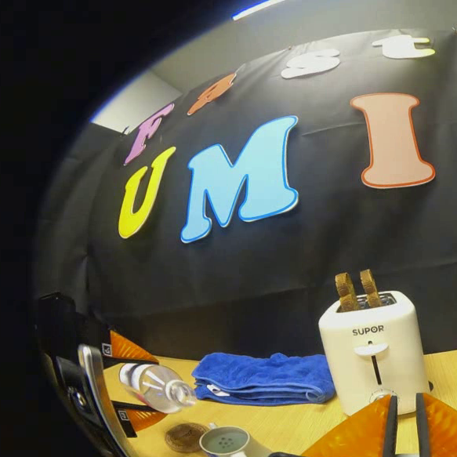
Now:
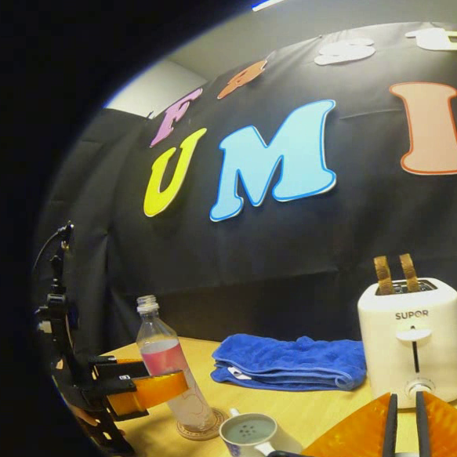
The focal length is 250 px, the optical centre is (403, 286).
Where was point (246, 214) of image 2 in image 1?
[215, 235]
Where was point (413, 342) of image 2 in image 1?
[372, 356]
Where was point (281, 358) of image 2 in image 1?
[255, 375]
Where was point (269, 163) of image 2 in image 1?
[235, 183]
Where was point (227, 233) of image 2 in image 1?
[198, 254]
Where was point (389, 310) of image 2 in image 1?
[346, 326]
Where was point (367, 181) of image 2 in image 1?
[330, 196]
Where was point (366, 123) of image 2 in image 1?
[328, 138]
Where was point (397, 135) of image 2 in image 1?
[359, 148]
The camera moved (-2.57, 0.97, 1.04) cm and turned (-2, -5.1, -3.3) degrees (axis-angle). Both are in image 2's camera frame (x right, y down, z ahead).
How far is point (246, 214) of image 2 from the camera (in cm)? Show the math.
Match in image 1: (215, 235)
Lens distortion: too large to triangulate
Depth ≈ 47.0 cm
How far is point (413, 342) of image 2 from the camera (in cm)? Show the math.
Match in image 1: (372, 356)
Lens distortion: too large to triangulate
Depth ≈ 26.5 cm
